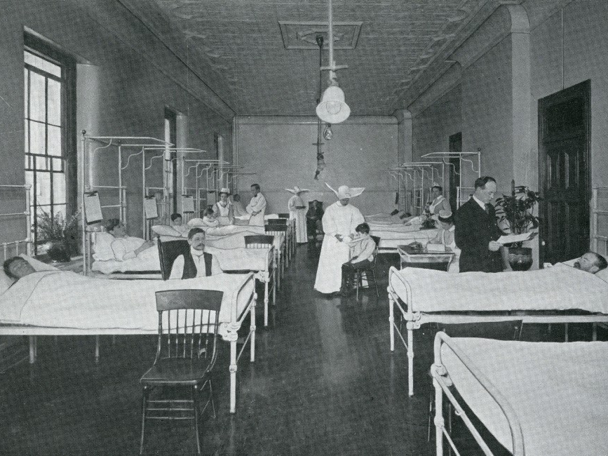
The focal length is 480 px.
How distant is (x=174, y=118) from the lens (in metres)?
9.99

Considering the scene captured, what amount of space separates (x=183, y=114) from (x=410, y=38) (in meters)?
4.80

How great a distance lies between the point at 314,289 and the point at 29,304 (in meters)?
4.43

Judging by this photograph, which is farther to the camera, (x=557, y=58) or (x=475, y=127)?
(x=475, y=127)

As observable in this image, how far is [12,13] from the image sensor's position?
4.35 meters

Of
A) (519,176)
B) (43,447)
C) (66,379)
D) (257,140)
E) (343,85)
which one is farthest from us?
(257,140)

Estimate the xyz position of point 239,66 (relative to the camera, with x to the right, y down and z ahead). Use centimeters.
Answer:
(-132, -331, 993)

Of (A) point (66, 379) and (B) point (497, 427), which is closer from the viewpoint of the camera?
(B) point (497, 427)

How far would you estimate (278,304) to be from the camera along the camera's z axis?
6.40m

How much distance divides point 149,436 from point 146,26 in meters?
6.34

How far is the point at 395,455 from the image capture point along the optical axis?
2.71 m

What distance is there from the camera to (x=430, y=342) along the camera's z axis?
15.8 feet

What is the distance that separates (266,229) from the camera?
28.1ft

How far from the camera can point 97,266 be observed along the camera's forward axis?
5733mm

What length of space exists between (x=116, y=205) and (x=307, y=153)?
10006 mm

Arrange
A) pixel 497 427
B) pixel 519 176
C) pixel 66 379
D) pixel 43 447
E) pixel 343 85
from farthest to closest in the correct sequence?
pixel 343 85 > pixel 519 176 > pixel 66 379 > pixel 43 447 > pixel 497 427

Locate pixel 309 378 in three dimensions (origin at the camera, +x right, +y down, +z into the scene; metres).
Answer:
(0.05, 1.21, 3.87)

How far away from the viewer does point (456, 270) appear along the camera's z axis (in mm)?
5168

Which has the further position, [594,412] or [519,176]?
[519,176]

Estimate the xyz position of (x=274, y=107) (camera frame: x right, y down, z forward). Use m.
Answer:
(-0.88, -3.62, 14.53)

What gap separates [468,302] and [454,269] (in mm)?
1579

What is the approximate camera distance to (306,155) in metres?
16.0

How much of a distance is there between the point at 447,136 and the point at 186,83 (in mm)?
6066
